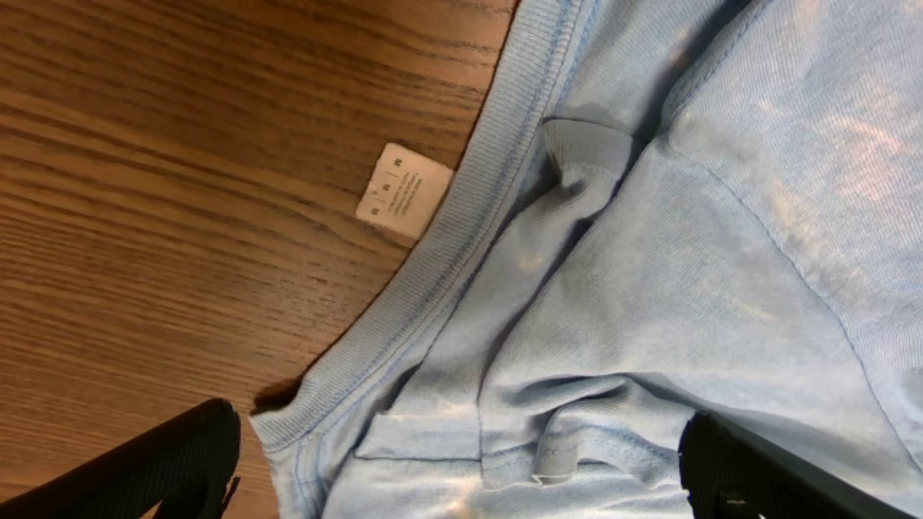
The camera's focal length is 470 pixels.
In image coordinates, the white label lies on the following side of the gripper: left.
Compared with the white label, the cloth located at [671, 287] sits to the right in the photo.
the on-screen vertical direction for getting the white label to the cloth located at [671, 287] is down
